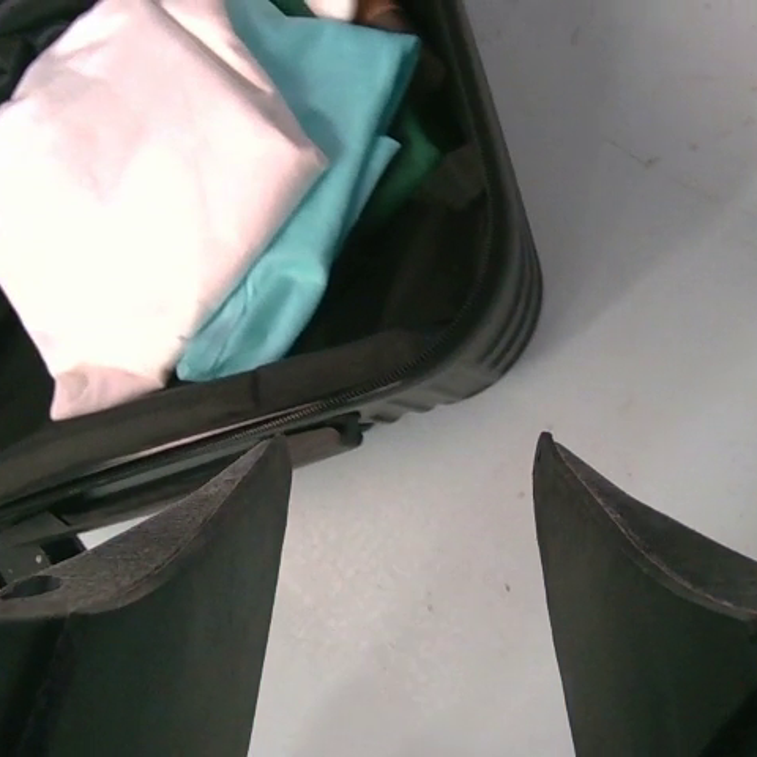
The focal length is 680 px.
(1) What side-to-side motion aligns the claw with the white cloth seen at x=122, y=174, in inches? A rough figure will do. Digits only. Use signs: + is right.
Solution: -6
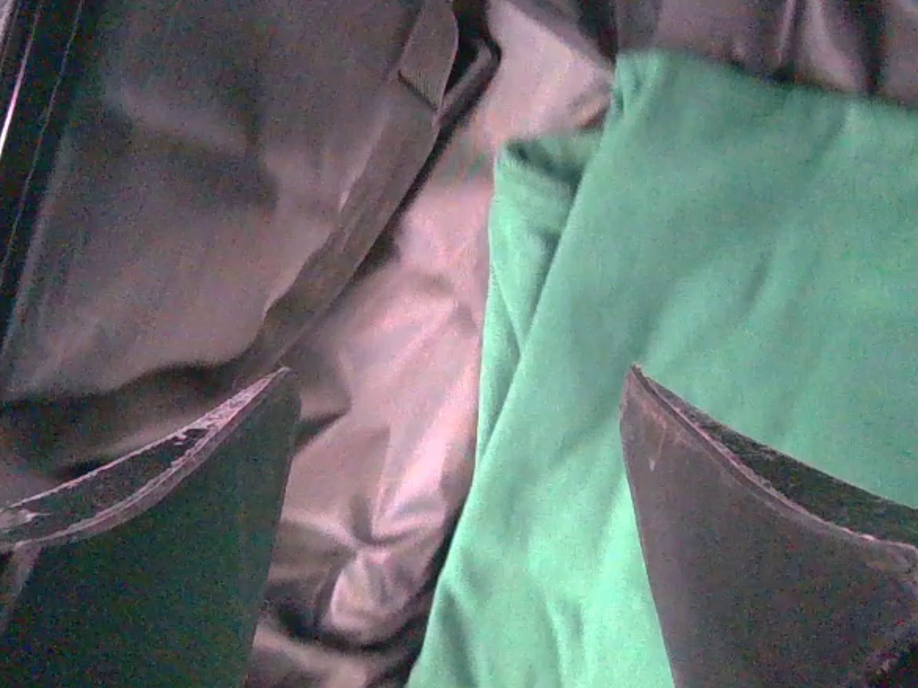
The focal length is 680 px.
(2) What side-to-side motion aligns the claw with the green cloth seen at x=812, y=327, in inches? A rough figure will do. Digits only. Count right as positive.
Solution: 4
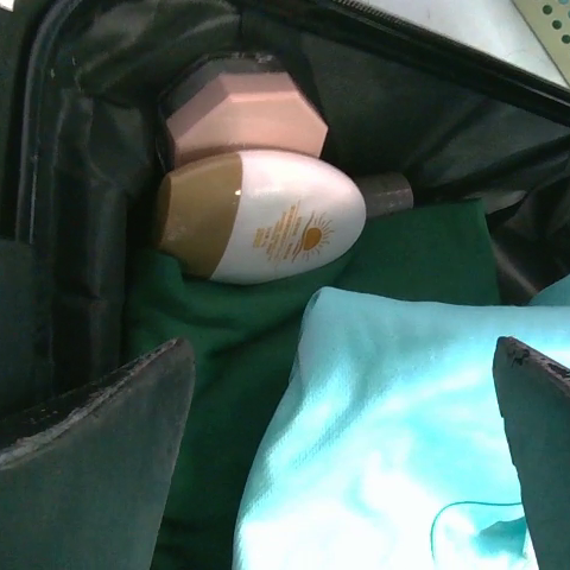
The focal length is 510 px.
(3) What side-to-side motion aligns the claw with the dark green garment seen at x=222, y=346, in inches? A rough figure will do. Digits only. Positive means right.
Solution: -2
